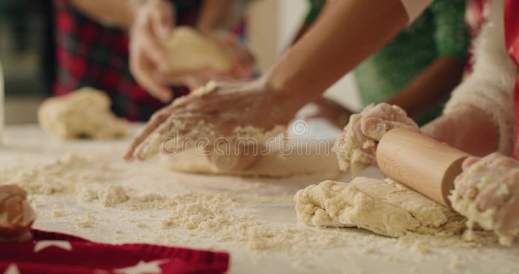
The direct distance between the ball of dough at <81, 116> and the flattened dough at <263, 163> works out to 49.9 cm.
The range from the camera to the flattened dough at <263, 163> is 100.9 cm.
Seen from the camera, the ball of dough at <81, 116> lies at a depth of 137.7 cm.
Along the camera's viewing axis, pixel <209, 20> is 188.3 cm out.
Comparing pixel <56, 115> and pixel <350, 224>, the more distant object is pixel <56, 115>.
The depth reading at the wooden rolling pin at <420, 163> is 73.7 cm.
